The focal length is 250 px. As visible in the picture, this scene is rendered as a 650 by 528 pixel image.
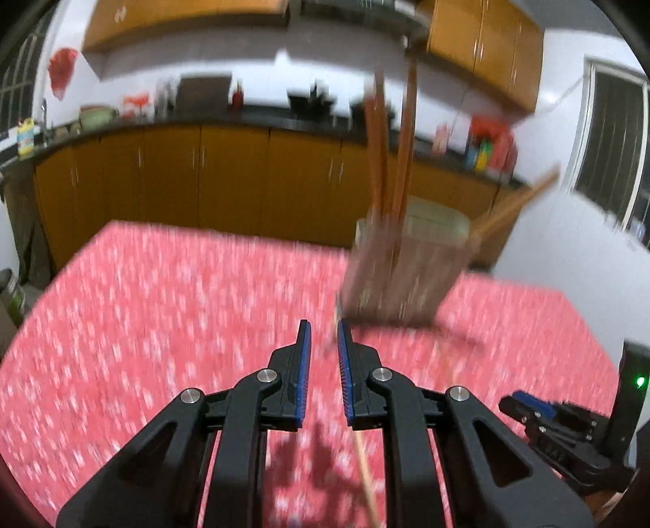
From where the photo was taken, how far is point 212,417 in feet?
0.206

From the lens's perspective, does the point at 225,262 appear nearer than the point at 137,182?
Yes

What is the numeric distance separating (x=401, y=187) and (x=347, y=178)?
1225mm

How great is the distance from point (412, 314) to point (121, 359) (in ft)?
1.136

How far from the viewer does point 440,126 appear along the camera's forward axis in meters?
1.682

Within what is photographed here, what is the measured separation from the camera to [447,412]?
6.2 cm

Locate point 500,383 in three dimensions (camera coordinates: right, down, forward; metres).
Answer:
(0.243, 0.165, 0.253)

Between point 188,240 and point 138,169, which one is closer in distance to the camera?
point 188,240

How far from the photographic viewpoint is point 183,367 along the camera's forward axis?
0.206 meters

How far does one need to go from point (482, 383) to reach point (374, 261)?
22.3cm

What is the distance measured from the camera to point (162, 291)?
276 millimetres

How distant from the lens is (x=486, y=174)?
137.5 centimetres

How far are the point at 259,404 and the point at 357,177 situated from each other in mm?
1396

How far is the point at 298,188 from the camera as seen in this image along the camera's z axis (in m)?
1.349

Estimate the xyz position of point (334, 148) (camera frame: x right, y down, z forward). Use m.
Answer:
(0.053, -0.614, 1.232)

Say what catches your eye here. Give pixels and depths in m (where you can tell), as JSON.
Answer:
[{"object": "dark countertop", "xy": [264, 118], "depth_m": 1.219}, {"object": "red floral tablecloth", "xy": [163, 325], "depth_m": 0.237}, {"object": "red bag", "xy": [61, 73]}]

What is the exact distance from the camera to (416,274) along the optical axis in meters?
0.259

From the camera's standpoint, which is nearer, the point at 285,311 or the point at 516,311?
the point at 285,311
